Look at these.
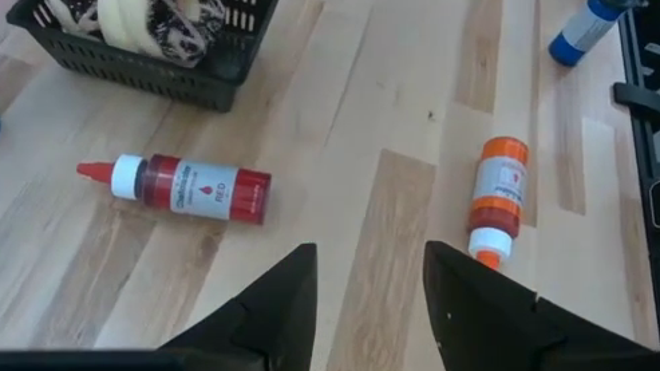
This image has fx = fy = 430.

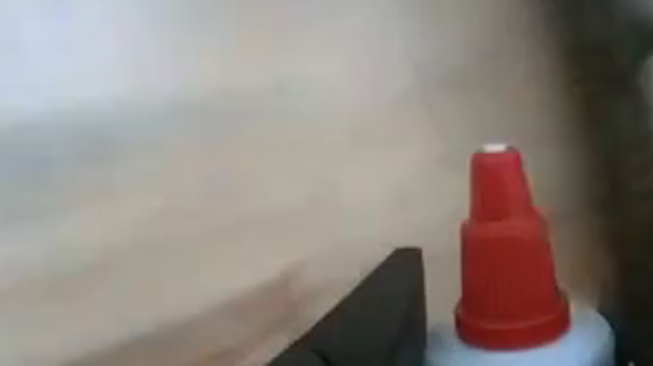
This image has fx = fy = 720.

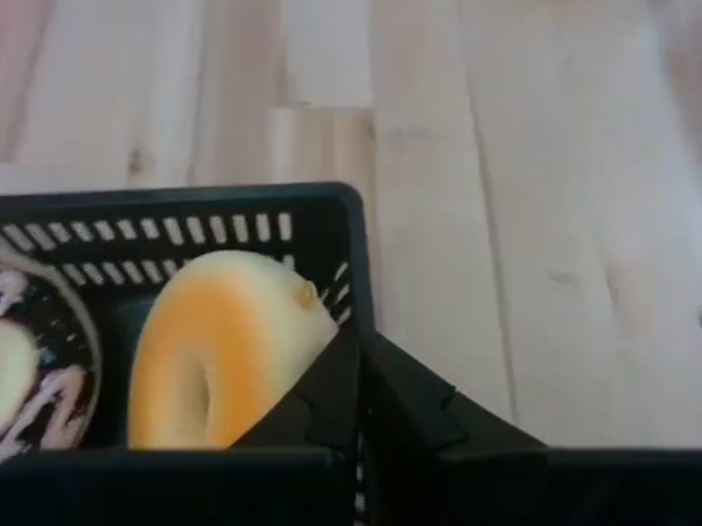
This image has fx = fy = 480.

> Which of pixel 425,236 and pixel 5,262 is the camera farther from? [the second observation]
Pixel 425,236 is further.
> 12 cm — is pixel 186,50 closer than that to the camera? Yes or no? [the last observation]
no
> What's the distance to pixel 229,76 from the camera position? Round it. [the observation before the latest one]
18 cm, roughly.
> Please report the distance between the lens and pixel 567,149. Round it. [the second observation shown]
Around 21 cm.
